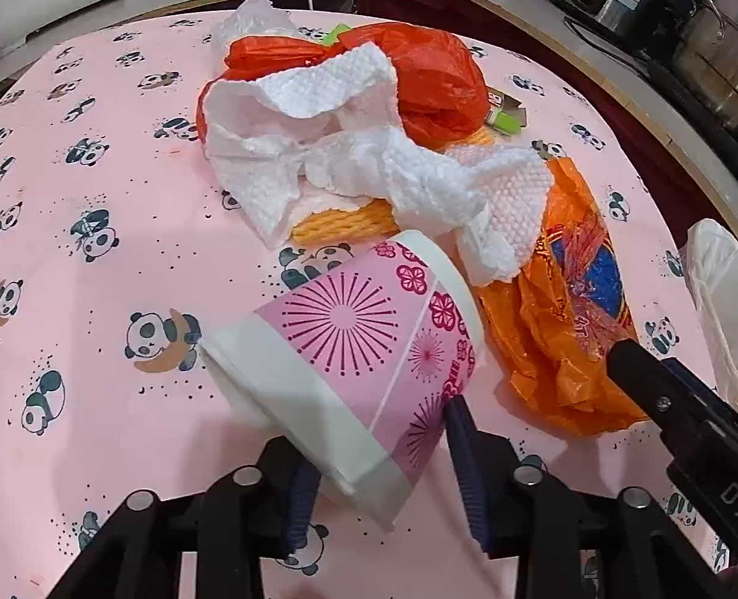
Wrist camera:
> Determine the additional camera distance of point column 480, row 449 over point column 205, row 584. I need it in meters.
approximately 0.041m
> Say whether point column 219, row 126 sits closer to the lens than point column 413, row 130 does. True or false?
true
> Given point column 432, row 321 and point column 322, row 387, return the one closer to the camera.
point column 322, row 387
